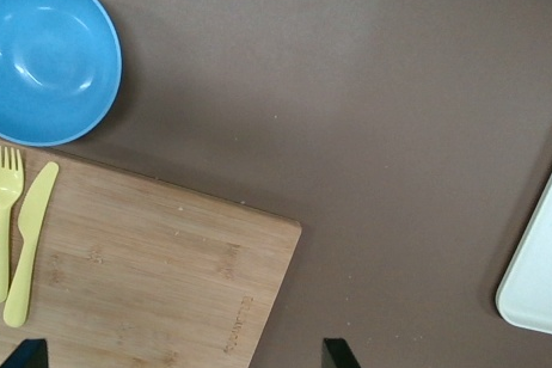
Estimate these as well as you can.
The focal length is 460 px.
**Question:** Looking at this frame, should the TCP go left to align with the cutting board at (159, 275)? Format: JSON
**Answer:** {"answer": true}

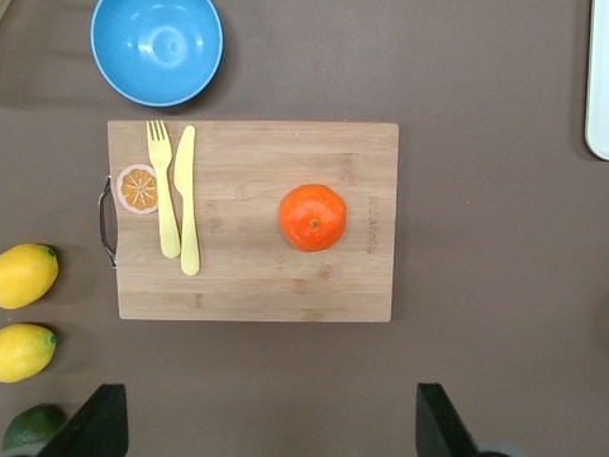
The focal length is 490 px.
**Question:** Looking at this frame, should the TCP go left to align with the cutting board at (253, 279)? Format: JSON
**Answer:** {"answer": true}

